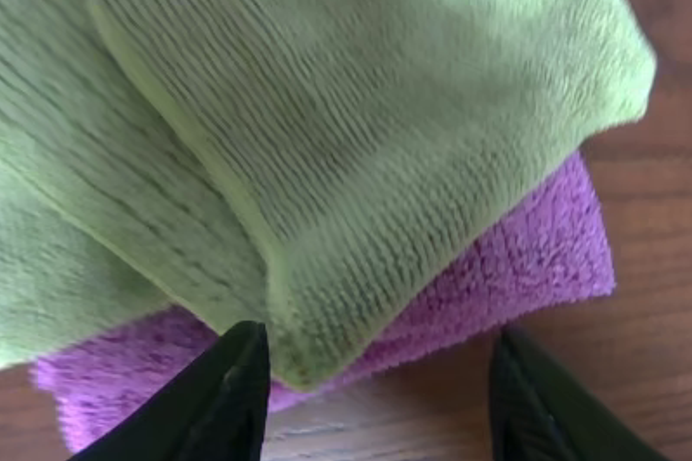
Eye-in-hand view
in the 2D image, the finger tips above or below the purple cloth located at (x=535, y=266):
below
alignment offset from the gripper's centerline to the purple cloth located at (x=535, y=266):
4 cm to the right / 2 cm down
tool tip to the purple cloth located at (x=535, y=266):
7 cm
